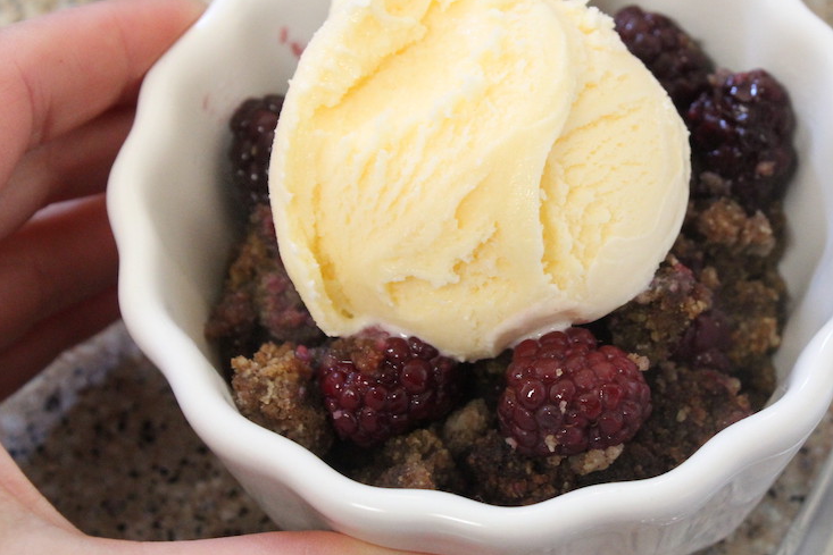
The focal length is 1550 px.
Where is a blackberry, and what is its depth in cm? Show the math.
Location: (571, 395)
Edges: (498, 403), (649, 388)
Apparent size = sqrt((649 - 498)^2 + (403 - 388)^2) = 152 px
Physical size ≈ 2.0 cm
Distance = focal length * physical size / apparent size = 1550 * 2.0 / 152 = 20.4 cm
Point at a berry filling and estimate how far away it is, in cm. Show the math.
Location: (547, 378)
Edges: (253, 420), (780, 243)
Apparent size = sqrt((780 - 253)^2 + (420 - 243)^2) = 556 px
Physical size ≈ 7.8 cm
Distance = focal length * physical size / apparent size = 1550 * 7.8 / 556 = 21.7 cm
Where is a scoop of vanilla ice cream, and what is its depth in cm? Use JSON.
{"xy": [473, 152], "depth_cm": 20.8}
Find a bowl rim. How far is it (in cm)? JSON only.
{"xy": [586, 499], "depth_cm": 18.9}
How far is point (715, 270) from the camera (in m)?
0.229
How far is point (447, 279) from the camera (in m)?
0.210
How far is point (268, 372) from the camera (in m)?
0.209
